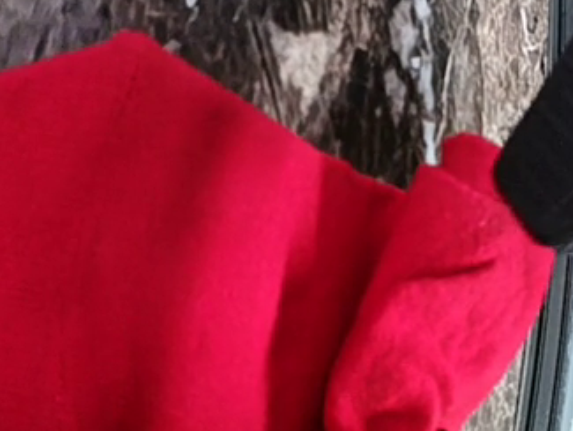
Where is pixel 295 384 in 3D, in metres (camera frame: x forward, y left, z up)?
(0.083, -0.001, -0.024)

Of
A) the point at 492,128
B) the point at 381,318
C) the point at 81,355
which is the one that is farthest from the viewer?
the point at 492,128

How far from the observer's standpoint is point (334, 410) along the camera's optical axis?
0.263 ft

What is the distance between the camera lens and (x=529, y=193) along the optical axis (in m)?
0.071

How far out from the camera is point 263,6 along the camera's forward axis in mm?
87

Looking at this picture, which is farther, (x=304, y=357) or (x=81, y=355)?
(x=304, y=357)

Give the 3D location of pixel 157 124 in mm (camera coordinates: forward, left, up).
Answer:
(67, 15, 10)

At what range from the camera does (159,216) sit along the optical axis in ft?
0.223

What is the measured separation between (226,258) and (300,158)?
0.019m

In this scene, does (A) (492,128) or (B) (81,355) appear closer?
(B) (81,355)

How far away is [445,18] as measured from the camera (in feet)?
0.438

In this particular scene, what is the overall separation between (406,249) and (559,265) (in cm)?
15.0

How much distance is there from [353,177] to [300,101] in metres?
0.015

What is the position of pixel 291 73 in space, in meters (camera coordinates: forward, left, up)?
(0.093, -0.001, 0.022)

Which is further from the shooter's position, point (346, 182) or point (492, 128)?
point (492, 128)

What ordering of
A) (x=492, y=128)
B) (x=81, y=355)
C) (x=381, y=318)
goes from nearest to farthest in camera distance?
1. (x=81, y=355)
2. (x=381, y=318)
3. (x=492, y=128)

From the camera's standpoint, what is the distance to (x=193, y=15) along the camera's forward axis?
77 millimetres

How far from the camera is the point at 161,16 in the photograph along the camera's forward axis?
73 mm

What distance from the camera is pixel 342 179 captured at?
0.092 meters

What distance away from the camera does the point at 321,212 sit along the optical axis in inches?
3.46

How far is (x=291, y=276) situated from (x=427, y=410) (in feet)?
0.087
